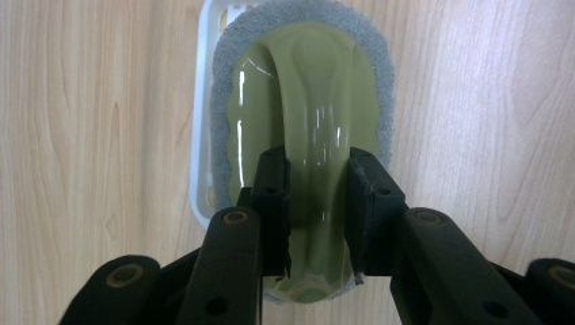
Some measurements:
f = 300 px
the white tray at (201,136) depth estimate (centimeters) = 20
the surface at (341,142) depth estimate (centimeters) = 10
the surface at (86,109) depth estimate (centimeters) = 24
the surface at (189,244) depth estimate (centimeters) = 23
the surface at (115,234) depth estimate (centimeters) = 25
